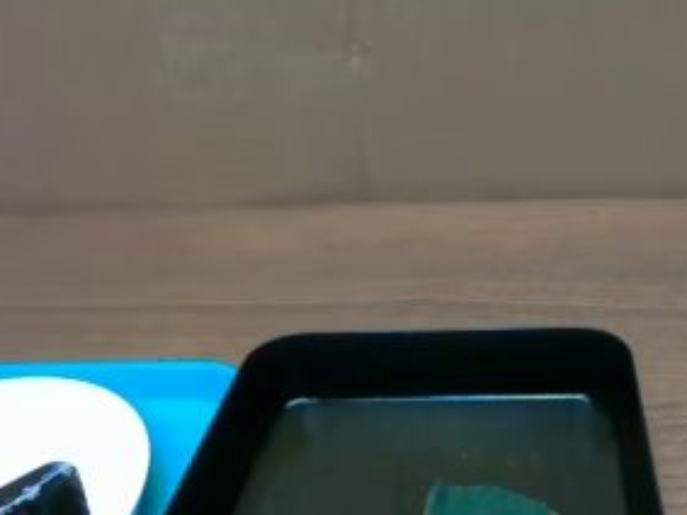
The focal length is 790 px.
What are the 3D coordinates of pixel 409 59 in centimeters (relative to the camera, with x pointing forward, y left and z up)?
(59.4, -5.1, 15.1)

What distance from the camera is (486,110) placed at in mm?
598

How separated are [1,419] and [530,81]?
405 mm

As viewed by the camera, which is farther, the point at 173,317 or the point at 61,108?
the point at 61,108

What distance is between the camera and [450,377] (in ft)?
1.298

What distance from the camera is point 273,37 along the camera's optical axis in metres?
0.613

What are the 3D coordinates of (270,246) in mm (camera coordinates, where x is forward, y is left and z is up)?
(607, 52, 9)

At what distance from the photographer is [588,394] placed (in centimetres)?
37.8

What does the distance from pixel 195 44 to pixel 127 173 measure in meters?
0.137

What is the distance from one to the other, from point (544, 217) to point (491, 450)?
26.7 centimetres

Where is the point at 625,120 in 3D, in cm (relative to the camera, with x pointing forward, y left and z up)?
(57.2, -21.5, 10.4)

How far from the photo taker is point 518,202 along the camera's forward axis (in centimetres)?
62.1

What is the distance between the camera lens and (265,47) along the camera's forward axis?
2.027 feet

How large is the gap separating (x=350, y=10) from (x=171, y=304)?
0.815 ft

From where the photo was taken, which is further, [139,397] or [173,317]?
[173,317]

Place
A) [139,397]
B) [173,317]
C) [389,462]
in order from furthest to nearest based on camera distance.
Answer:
1. [173,317]
2. [139,397]
3. [389,462]

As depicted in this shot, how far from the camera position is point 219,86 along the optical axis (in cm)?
64.4

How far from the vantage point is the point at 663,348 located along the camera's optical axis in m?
0.419

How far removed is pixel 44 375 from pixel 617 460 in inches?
12.61

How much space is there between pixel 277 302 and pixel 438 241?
128 millimetres

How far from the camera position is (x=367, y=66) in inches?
23.80

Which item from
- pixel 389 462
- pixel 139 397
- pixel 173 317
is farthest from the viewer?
pixel 173 317
